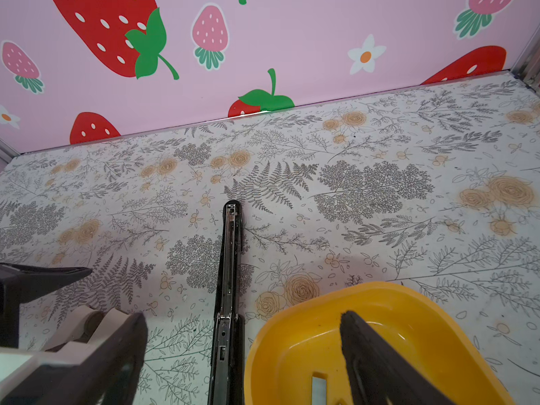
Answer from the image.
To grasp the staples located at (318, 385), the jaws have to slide right.
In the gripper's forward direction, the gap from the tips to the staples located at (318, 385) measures 0.049 m.
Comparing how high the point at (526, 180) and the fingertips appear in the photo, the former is higher.
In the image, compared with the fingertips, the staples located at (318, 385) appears lower.
